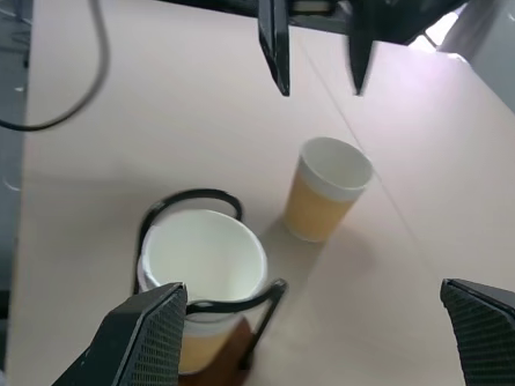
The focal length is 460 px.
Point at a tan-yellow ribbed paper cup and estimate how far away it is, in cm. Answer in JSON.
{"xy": [331, 164], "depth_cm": 44.3}
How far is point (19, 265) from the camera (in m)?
0.349
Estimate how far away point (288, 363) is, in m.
0.362
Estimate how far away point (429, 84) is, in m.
0.815
